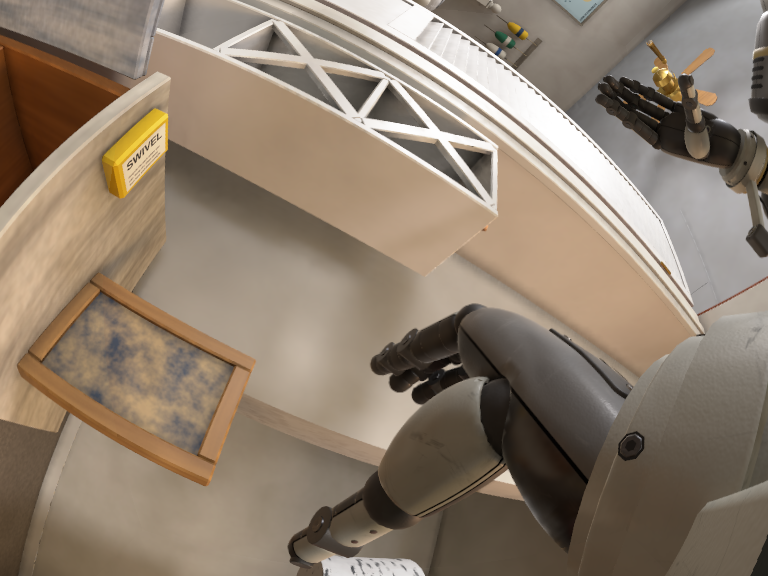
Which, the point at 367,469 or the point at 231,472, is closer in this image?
the point at 231,472

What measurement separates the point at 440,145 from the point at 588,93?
450.7 centimetres

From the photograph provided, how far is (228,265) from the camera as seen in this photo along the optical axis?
1.818 ft

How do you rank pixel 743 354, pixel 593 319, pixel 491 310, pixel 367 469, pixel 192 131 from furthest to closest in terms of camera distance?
pixel 367 469, pixel 593 319, pixel 192 131, pixel 491 310, pixel 743 354

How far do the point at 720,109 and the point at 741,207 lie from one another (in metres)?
0.983

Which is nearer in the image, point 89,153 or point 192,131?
point 89,153

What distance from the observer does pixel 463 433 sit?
70 millimetres

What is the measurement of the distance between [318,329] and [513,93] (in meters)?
0.759

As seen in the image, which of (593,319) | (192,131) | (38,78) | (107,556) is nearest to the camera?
(38,78)

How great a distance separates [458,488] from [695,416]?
0.056m

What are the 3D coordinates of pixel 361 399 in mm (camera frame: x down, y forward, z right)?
(183, 567, -37)

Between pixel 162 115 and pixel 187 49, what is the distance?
0.151 m

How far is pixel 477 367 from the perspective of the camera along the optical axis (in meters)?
0.088

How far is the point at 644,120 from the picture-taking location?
0.264 m

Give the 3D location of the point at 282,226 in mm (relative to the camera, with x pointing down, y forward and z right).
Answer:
(-114, 638, -188)

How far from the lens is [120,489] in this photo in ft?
4.377

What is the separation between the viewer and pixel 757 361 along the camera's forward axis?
2.4cm

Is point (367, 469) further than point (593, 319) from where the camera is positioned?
Yes

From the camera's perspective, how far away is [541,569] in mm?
1274

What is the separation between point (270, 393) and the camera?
19.70 inches

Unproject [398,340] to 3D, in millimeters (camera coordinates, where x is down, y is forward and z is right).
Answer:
(96, 652, 27)

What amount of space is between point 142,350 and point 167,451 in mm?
103

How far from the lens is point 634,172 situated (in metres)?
2.396
